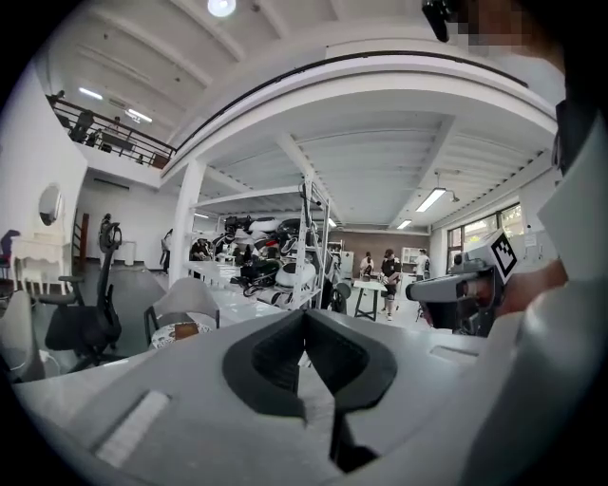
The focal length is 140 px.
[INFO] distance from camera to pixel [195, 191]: 1.98 meters
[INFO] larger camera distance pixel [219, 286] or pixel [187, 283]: Pixel [219, 286]
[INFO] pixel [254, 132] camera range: 1.38 meters
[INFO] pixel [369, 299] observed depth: 4.19 meters
